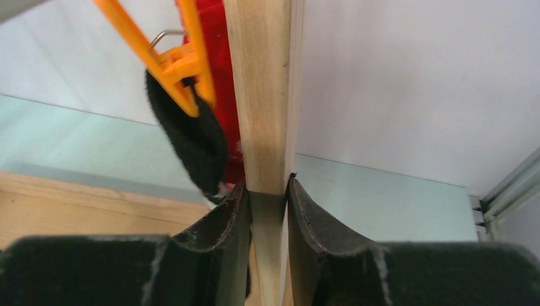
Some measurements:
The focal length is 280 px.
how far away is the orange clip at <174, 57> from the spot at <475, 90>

~0.402m

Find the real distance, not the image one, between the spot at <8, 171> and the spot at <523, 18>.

~0.825m

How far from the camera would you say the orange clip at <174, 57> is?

~0.104m

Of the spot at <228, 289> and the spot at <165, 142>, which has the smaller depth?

The spot at <228, 289>

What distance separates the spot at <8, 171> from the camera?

~0.519m

